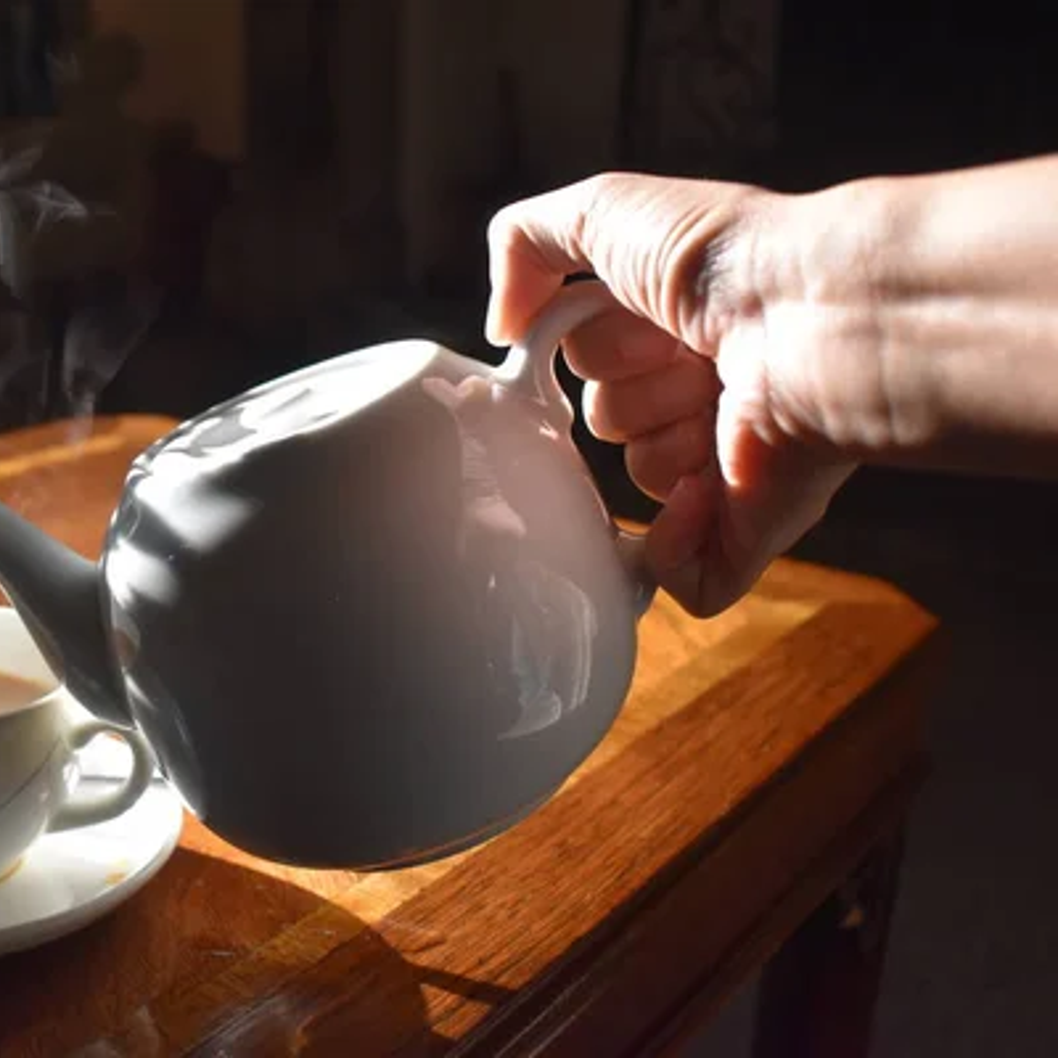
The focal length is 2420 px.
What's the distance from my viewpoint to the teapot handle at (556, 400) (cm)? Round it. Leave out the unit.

67

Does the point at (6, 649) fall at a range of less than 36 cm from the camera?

no

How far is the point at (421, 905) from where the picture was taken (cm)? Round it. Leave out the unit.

76

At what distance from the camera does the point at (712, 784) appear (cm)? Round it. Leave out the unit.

84

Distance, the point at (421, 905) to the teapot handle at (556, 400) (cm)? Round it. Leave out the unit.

18

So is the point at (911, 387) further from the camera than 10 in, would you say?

yes

